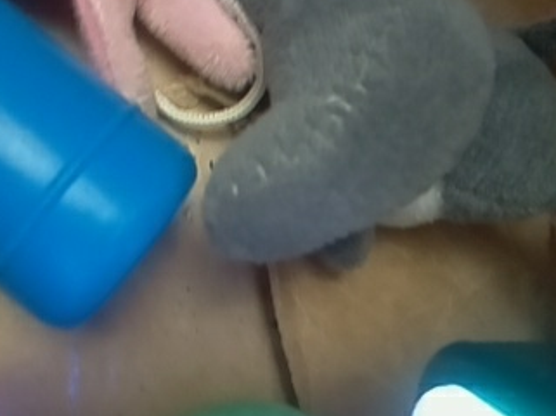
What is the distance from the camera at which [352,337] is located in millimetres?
108

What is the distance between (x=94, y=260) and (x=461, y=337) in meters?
0.078

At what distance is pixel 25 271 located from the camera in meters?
0.067

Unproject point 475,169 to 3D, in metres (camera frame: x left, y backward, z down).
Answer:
(-0.029, -0.089, -0.006)

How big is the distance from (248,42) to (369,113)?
1.23 inches

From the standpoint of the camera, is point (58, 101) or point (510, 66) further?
point (510, 66)

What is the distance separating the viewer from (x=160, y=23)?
0.093 metres

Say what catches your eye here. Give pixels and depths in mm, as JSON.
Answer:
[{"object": "grey plush", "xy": [381, 120], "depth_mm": 71}]

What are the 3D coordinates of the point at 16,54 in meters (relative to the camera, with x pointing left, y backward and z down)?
(0.033, -0.068, -0.020)

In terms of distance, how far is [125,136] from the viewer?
7.2 centimetres

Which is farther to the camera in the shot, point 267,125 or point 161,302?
point 161,302

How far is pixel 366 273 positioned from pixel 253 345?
1.00 inches

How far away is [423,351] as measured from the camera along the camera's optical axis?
0.372ft

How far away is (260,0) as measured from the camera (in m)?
0.086

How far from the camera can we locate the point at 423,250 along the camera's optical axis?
0.118 metres

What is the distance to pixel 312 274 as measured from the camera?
0.349 feet

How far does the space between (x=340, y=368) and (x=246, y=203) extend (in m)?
0.049

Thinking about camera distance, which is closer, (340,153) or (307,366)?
(340,153)
